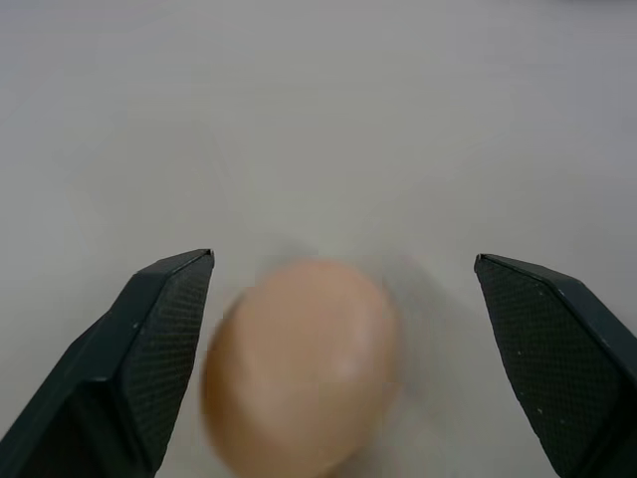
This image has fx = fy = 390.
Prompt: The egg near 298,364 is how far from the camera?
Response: 8.1 cm, roughly.

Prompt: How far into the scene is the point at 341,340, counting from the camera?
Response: The camera is 8.4 cm from the point at 341,340.

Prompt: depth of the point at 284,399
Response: I'd say 7.9 cm.

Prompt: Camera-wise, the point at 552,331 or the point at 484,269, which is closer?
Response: Should be the point at 552,331.

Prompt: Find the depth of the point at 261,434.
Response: 7.8 cm or so.

